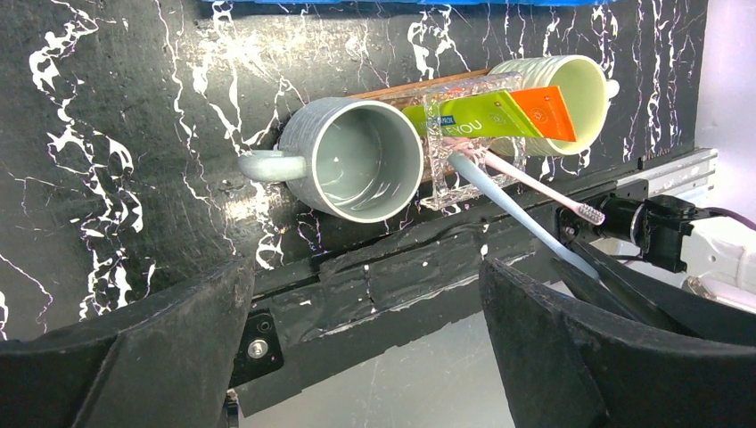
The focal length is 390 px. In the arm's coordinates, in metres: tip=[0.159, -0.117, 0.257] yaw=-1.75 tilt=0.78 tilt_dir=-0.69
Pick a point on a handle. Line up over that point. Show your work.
Handle: at (268, 165)
Spot straight below the gripper: (254, 186)
Gap right in the image ≈ -0.007 m (as if seen from straight overhead; perspective puts the point's pixel right of the landing spot)
Gap up in the image ≈ 0.027 m
Image right, in the arm's axes = (cos(yaw), sin(yaw)) = (cos(-1.75), sin(-1.75)) = (-0.178, -0.984)
Image up, in the arm's axes = (-sin(yaw), cos(yaw)) = (0.984, -0.178)
Move = gap right × image right + gap up × image up = -0.007 × (-0.178, -0.984) + 0.027 × (0.984, -0.178) = (0.028, 0.002) m
Goal = tip + move = (0.159, -0.117) + (0.028, 0.002) = (0.187, -0.115) m
Length of the move = √(0.028² + 0.002²) = 0.028 m
Already lined up (within 0.02 m)? 0.028 ≥ 0.02, so no
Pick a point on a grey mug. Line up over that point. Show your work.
Grey mug: at (345, 160)
Spot straight below the gripper: (254, 186)
Gap right in the image ≈ 0.084 m
Gap up in the image ≈ 0.023 m
Image right, in the arm's axes = (cos(yaw), sin(yaw)) = (cos(-1.75), sin(-1.75)) = (-0.178, -0.984)
Image up, in the arm's axes = (-sin(yaw), cos(yaw)) = (0.984, -0.178)
Move = gap right × image right + gap up × image up = 0.084 × (-0.178, -0.984) + 0.023 × (0.984, -0.178) = (0.008, -0.087) m
Goal = tip + move = (0.159, -0.117) + (0.008, -0.087) = (0.167, -0.204) m
Length of the move = √(0.008² + (-0.087)²) = 0.087 m
Already lined up (within 0.02 m)? 0.087 ≥ 0.02, so no
